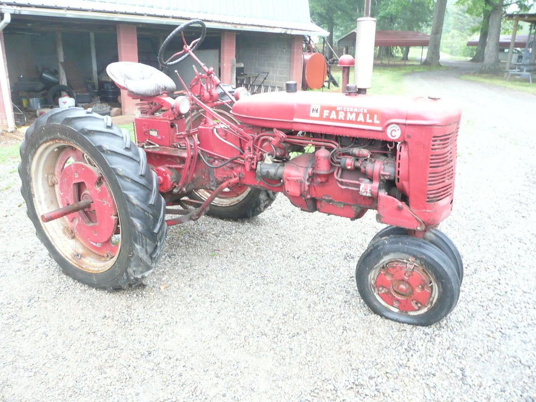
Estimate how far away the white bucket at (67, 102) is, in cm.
920.3
